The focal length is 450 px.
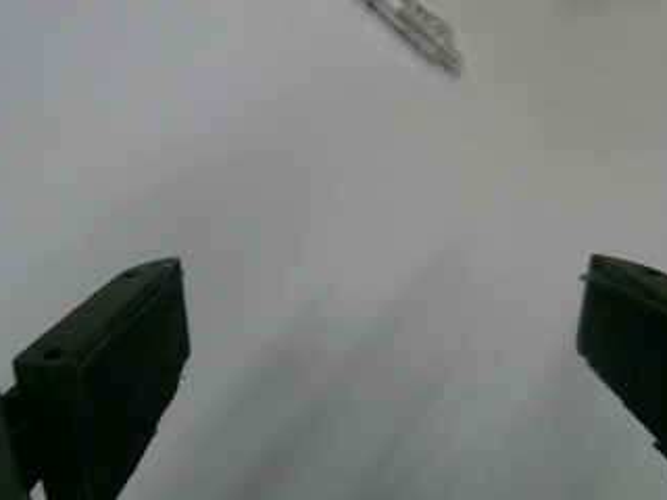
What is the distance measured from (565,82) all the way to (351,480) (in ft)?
0.563

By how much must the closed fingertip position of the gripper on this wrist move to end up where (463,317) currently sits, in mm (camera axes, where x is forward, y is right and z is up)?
(27, 30, -14)

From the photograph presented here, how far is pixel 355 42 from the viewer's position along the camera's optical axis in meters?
0.199

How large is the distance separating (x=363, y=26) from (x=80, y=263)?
0.154 meters

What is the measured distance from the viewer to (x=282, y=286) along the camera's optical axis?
0.147 m

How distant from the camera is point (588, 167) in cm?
16.5

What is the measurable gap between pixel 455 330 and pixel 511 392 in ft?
0.077

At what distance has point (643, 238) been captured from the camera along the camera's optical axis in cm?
15.1

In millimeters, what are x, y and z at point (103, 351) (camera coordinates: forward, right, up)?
(66, -33, -15)

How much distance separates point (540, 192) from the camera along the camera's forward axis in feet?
0.526

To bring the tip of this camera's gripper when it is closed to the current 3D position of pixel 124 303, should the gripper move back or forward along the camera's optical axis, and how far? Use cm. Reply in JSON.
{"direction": "back", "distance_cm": 3.9}

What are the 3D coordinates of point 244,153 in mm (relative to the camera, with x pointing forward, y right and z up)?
(173, -34, 37)

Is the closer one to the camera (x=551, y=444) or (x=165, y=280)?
(x=165, y=280)

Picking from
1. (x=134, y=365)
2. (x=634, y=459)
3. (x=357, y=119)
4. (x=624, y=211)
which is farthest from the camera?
(x=357, y=119)

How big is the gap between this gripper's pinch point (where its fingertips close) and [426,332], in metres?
0.036

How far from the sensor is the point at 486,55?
0.634 feet

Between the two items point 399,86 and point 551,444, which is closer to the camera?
point 551,444

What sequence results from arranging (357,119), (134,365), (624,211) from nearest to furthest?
(134,365)
(624,211)
(357,119)

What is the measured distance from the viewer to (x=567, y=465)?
120 mm

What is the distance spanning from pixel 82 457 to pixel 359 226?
111mm

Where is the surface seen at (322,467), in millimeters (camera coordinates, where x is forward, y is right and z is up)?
(122, -3, -59)

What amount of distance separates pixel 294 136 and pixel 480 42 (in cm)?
9.4

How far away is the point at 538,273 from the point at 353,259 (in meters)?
0.060

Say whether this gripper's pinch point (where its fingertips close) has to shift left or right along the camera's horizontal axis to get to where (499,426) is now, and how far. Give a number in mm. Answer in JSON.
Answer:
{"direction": "right", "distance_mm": 36}

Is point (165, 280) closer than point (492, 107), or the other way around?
point (165, 280)

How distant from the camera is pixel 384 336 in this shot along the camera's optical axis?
0.454 ft

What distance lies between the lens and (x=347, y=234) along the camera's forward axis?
155 mm
